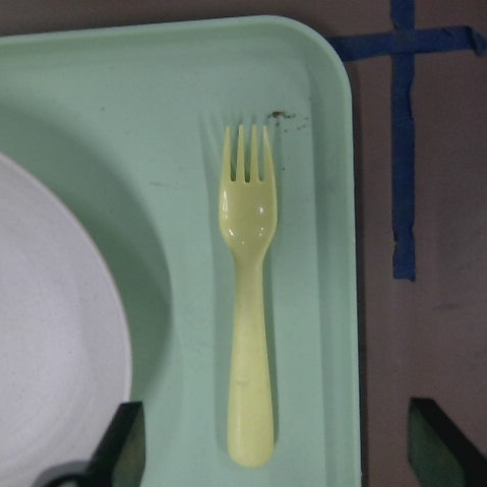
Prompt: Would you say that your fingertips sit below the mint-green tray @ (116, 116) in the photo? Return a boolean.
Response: True.

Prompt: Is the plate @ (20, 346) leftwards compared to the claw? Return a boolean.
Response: true

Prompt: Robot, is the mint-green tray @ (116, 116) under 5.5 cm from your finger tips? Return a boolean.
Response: false

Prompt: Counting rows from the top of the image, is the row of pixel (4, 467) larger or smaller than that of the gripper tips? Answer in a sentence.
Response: The row number is larger for pixel (4, 467).

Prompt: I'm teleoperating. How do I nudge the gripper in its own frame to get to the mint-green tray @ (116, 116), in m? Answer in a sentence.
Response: In the end effector's own frame, reaching the mint-green tray @ (116, 116) takes a move of 0.065 m to the left, 0.108 m up and 0.051 m forward.

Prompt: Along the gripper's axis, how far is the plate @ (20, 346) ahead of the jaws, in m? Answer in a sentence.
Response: For the fingertips to be even with the plate @ (20, 346), the arm must advance 0.056 m.

